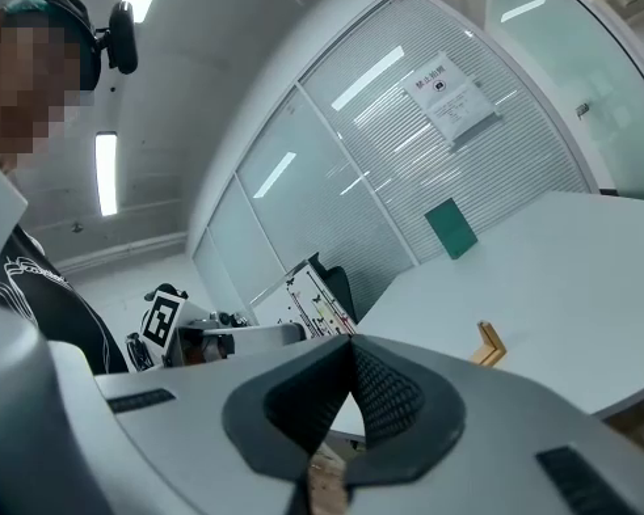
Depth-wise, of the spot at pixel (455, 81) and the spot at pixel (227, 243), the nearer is the spot at pixel (455, 81).
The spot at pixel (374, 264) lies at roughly 53 inches from the camera.
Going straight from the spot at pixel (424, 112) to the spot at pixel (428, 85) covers 7 inches.
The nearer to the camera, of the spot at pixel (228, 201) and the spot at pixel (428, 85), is the spot at pixel (428, 85).
